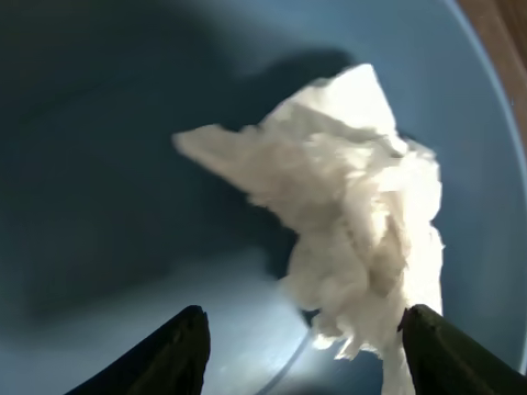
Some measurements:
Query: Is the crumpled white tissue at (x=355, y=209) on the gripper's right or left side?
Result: Should be right.
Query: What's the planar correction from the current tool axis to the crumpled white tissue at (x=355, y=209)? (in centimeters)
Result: It's 1.5 centimeters right and 2.7 centimeters up.
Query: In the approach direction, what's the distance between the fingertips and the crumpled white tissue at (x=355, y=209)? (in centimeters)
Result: Around 1.5 centimeters to go.
